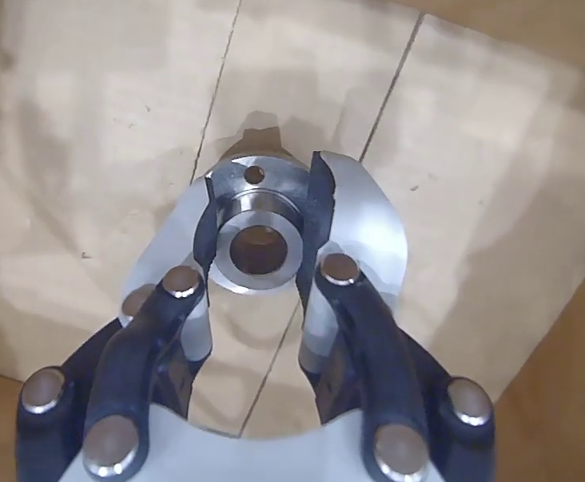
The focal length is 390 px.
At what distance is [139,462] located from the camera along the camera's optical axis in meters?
0.062

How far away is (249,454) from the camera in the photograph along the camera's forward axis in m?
0.066

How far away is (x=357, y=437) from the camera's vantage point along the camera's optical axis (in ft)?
0.225

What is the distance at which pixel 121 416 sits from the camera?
0.064 meters

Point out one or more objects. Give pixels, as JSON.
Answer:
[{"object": "small flanged metal ring", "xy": [255, 239]}, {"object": "box floor", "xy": [87, 100]}]

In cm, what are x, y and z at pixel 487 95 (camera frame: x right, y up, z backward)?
(9.1, 6.8, -17.6)

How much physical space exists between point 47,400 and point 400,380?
6.4cm

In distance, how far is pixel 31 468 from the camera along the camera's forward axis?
0.210 ft

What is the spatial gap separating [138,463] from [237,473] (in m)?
0.015

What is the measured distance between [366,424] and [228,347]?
17.6cm

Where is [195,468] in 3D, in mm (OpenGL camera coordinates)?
(-16, -36, -64)

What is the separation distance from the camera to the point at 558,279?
0.725ft

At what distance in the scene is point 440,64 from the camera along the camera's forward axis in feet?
0.558

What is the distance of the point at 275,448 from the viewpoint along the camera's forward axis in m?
0.067

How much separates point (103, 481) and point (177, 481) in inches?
0.43
